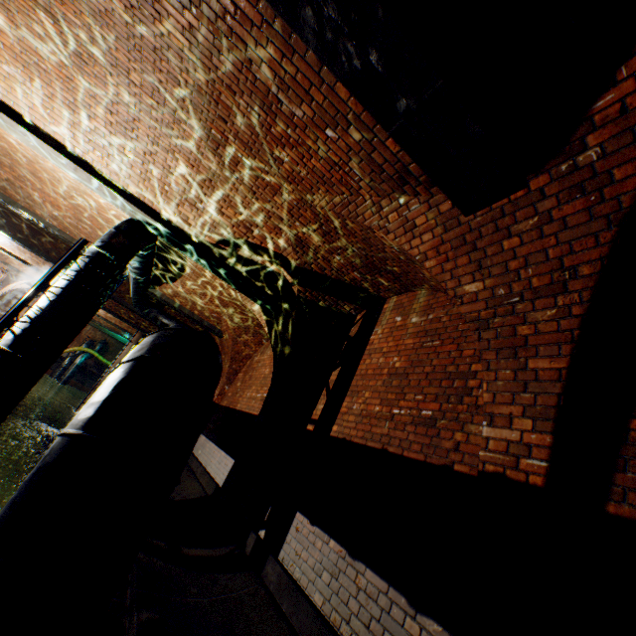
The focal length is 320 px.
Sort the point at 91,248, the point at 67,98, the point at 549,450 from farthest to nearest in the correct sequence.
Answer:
the point at 91,248, the point at 67,98, the point at 549,450

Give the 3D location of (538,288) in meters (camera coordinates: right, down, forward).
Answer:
(1.75, -0.23, 2.52)

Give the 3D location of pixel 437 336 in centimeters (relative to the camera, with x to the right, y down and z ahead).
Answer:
(150, 23, 398)

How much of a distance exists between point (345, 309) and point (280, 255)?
62.1 inches

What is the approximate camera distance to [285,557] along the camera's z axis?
12.6ft

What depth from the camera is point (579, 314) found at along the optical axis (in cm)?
226

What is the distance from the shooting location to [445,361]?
3.63 m

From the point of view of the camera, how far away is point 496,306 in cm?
281

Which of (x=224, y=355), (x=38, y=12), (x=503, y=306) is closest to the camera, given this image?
(x=503, y=306)

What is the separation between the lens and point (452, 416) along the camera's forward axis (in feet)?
10.3

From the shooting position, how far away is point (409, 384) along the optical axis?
3.88m

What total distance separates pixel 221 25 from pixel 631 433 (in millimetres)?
4392

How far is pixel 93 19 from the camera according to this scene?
3.46 metres

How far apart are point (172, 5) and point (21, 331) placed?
4.80 meters

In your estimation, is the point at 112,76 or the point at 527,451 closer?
the point at 527,451

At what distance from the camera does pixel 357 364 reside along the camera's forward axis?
512 centimetres

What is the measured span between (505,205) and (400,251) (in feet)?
4.64

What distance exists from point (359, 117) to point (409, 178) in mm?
737

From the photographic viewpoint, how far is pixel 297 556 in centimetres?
370

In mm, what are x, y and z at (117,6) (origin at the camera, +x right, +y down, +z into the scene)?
(-2010, -3127, 3191)

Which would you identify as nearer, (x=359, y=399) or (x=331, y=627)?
(x=331, y=627)

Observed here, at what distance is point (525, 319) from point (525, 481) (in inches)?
47.6

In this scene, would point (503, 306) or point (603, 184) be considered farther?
point (503, 306)
